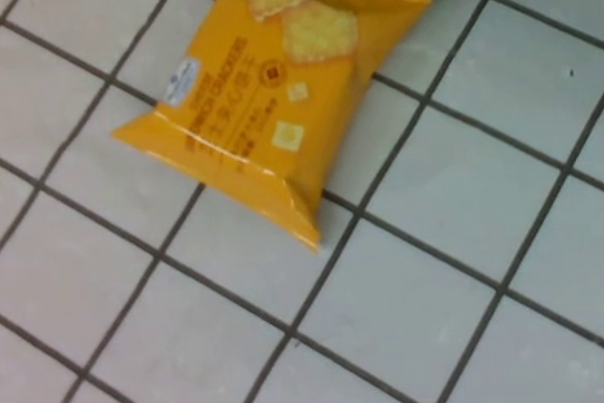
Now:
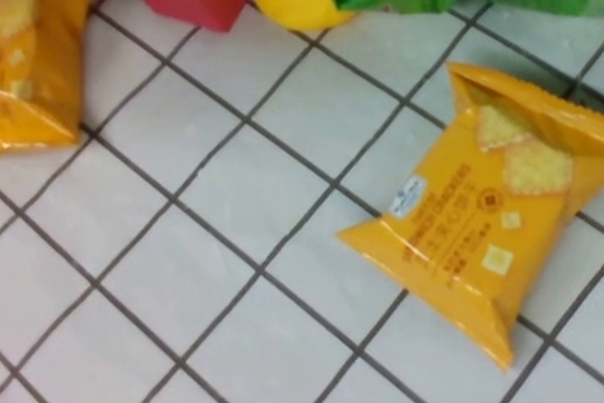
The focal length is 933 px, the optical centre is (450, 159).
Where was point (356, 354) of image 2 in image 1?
[156, 258]
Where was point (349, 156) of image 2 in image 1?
[123, 47]
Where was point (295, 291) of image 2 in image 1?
[81, 201]
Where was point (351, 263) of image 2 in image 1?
[139, 162]
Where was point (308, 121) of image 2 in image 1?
[70, 13]
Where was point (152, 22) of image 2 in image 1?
out of view
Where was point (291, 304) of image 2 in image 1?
[78, 216]
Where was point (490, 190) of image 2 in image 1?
[271, 62]
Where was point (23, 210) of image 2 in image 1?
out of view
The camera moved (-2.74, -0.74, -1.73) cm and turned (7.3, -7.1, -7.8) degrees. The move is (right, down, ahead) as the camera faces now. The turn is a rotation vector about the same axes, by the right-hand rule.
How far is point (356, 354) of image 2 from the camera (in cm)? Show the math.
Match in image 1: (156, 258)
Lens distortion: small
With the camera's turn undone = (156, 258) rotated by (-7.3, 7.1, 7.8) degrees = (256, 342)
Disparity in x = 256 - 356 = -100 px
Pixels from centre = 256 - 450 = -194 px
Depth = (focal length * move right - pixels from centre * move ahead) / disparity = (933 * (-2.74) - (-194) * (-1.73)) / (-100) = (-2556.42 - 335.62) / (-100) = -2892.04 / (-100) = 28.9 cm
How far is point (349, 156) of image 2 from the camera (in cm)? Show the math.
Match in image 1: (123, 47)
Lens distortion: small
With the camera's turn undone = (123, 47) rotated by (-7.3, 7.1, 7.8) degrees = (260, 134)
Disparity in x = 260 - 349 = -89 px
Pixels from centre = 260 - 450 = -190 px
Depth = (focal length * move right - pixels from centre * move ahead) / disparity = (933 * (-2.74) - (-190) * (-1.73)) / (-89) = (-2556.42 - 328.7) / (-89) = -2885.12 / (-89) = 32.4 cm
